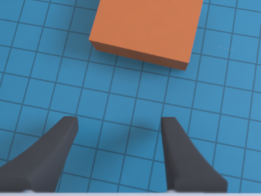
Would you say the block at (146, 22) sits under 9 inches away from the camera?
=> yes
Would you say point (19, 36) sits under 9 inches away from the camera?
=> yes
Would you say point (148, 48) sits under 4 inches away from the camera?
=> no
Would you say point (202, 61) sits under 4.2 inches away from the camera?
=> no
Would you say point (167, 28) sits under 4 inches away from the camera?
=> no
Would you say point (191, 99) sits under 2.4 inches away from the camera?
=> no
